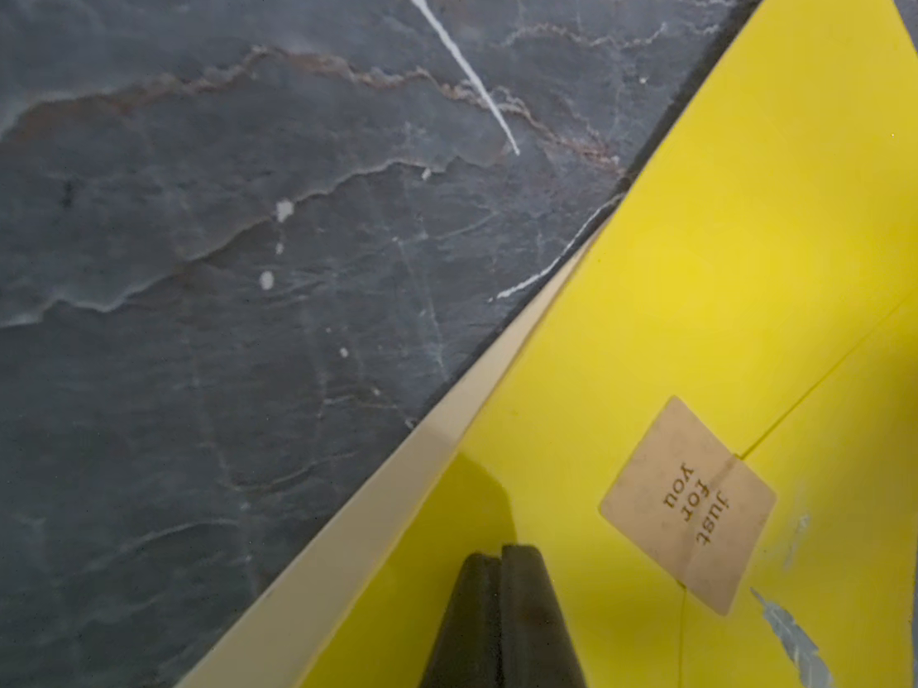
(1) Hand placement for shoving the yellow envelope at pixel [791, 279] away from the gripper: left or right side of it, from the camera's view?
Solution: Left
(2) Are both of these false from the camera's view: 'the yellow envelope is right of the gripper' and 'the gripper is left of the yellow envelope'?
Solution: No
